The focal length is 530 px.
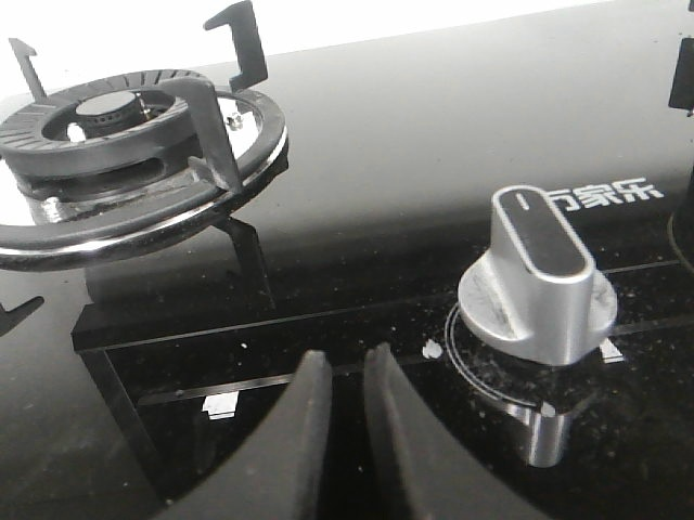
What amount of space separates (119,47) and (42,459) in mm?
480

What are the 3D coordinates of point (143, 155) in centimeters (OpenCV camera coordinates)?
(-9.8, -3.9, 25.6)

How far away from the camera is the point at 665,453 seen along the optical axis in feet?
0.408

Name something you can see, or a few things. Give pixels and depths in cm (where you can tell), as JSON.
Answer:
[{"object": "silver control knob", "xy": [539, 276], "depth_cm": 12.9}, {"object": "uncovered burner", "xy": [114, 134]}]

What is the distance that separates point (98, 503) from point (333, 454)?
0.071 m

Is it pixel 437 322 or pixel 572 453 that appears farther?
pixel 437 322

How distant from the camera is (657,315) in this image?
6.26 inches

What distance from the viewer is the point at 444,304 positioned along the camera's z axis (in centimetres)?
17.5

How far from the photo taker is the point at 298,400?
6.4cm

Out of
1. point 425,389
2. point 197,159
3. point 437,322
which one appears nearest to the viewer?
point 425,389

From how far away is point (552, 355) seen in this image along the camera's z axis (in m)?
0.137

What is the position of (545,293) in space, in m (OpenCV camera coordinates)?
(0.048, 0.014, 0.129)

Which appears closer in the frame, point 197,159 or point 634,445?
point 634,445

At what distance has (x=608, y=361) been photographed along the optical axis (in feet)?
0.484

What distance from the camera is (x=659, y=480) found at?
0.392ft

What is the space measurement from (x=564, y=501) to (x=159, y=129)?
226 mm

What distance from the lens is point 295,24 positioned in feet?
1.774

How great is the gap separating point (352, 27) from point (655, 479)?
50.8 cm
